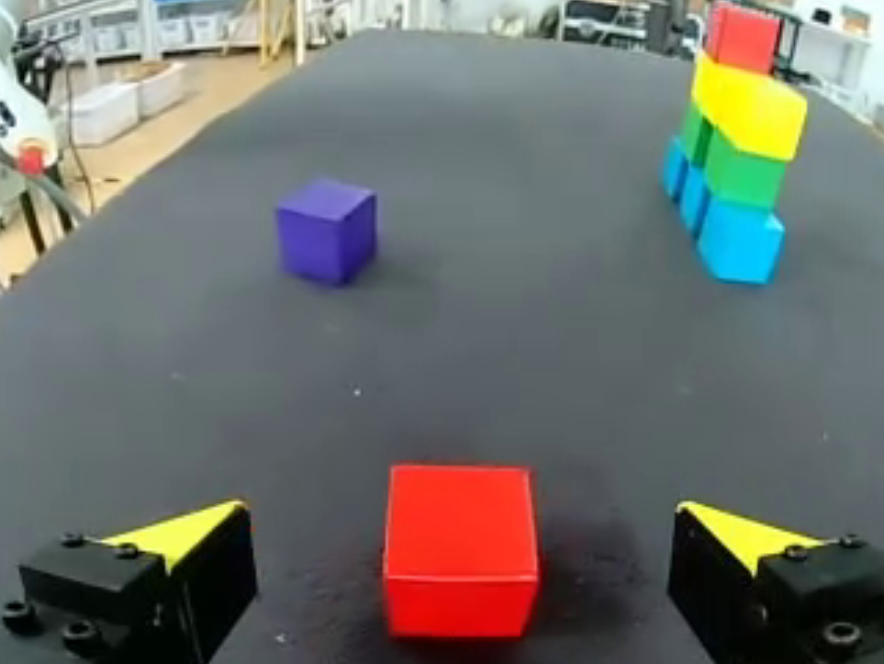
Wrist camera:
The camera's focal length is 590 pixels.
The purple cube @ (326, 227) width?
A. 1.0 cm
B. 0.5 cm
C. 4.0 cm
D. 2.0 cm
C
